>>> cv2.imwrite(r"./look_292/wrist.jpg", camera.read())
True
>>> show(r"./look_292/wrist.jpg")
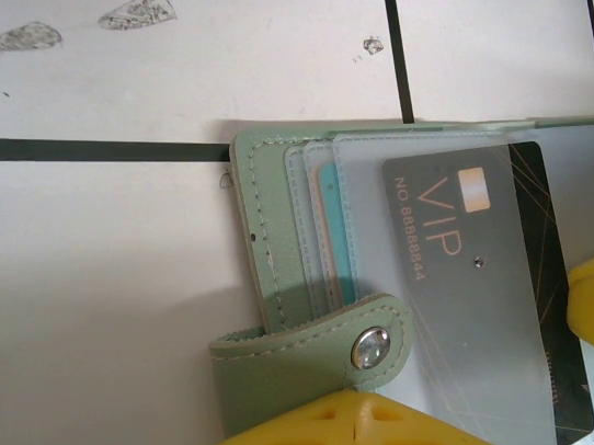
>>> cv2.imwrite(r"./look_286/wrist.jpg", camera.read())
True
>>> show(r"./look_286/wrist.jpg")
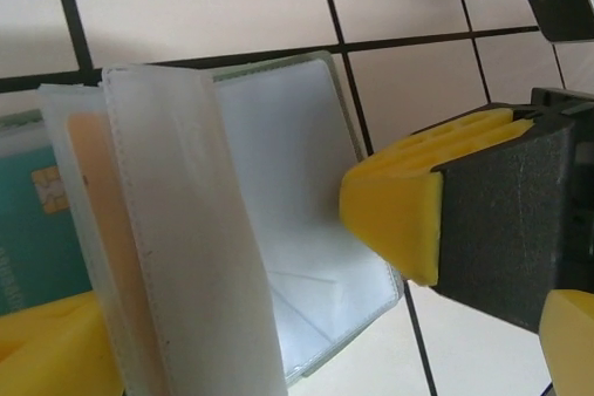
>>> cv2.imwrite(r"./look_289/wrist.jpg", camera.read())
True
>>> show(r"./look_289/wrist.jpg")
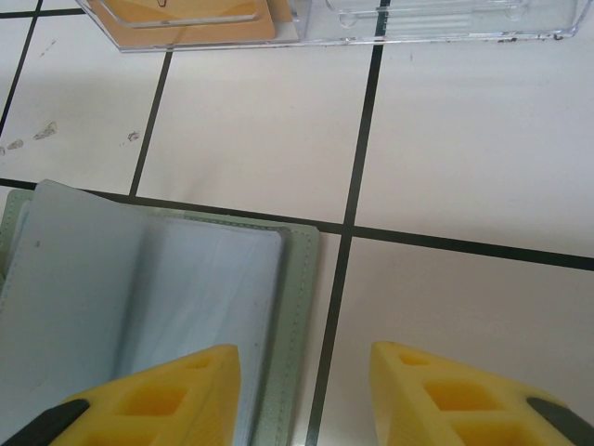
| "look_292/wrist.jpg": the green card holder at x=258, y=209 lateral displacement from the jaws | left 2.0cm |
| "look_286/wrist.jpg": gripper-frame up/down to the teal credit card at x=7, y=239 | up 0.6cm |
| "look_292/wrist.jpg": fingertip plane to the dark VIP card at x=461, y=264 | 2.9cm |
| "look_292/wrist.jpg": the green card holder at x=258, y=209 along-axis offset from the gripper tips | 1.6cm |
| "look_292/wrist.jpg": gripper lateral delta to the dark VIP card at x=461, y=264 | right 2.7cm |
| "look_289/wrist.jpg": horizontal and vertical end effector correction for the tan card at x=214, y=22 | left 3.9cm, up 8.1cm |
